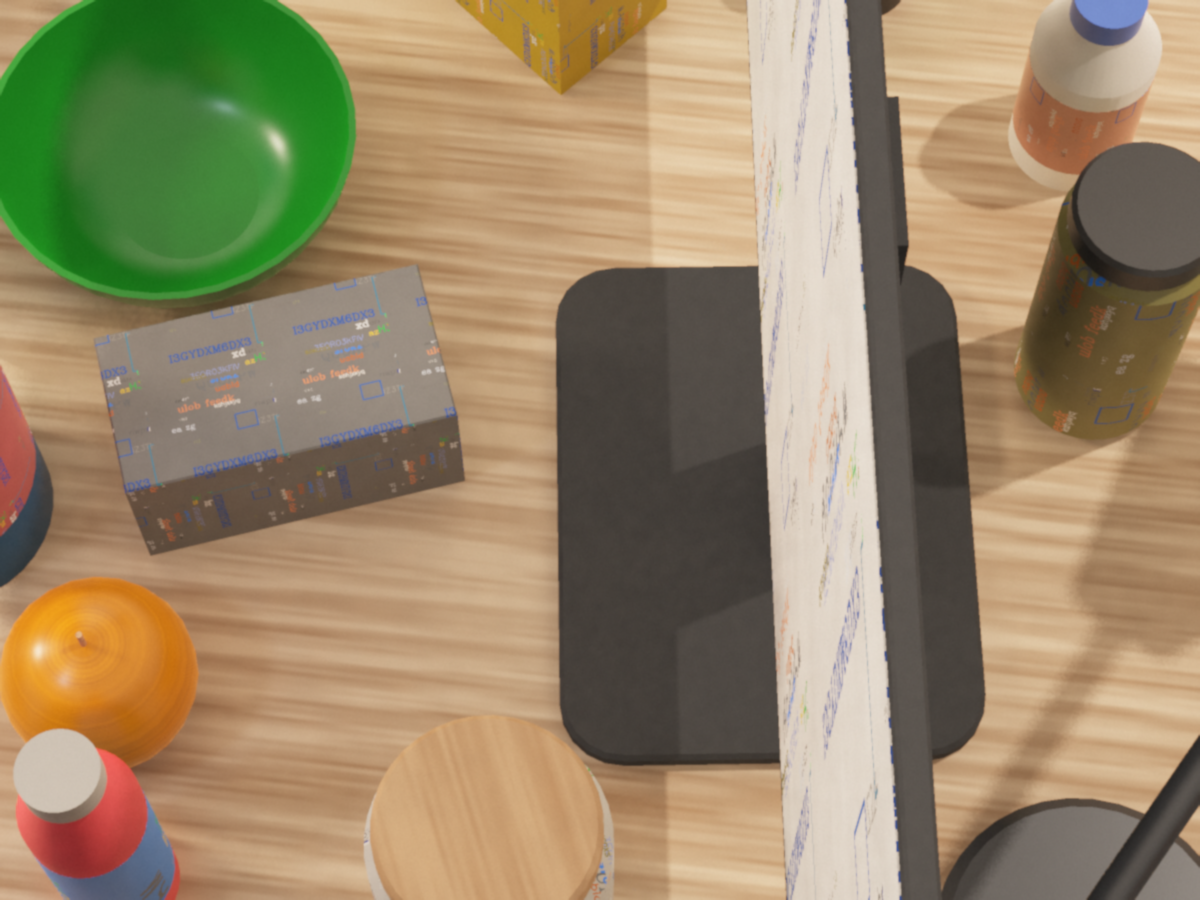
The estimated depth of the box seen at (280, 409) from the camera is 1.086 m.
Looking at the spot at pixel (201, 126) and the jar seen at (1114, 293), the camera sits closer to the jar seen at (1114, 293).
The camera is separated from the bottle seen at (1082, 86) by 1.129 m.
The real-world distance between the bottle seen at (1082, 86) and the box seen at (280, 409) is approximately 0.352 m.
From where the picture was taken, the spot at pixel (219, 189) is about 1.198 m away.
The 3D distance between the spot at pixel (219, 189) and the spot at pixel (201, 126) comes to 0.033 m.
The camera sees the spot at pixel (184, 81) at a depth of 1.209 m.
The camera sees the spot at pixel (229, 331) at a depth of 1.100 m.
